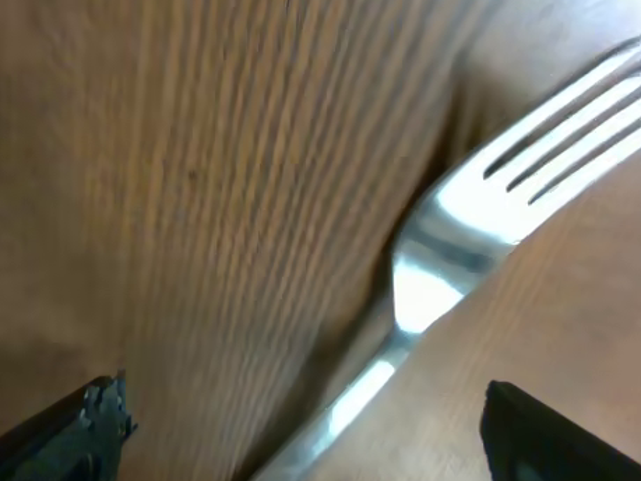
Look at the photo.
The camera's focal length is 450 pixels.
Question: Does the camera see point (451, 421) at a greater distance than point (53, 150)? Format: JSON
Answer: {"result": true}

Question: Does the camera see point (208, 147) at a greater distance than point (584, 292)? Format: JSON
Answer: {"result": false}

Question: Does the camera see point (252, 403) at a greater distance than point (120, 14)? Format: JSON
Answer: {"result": true}

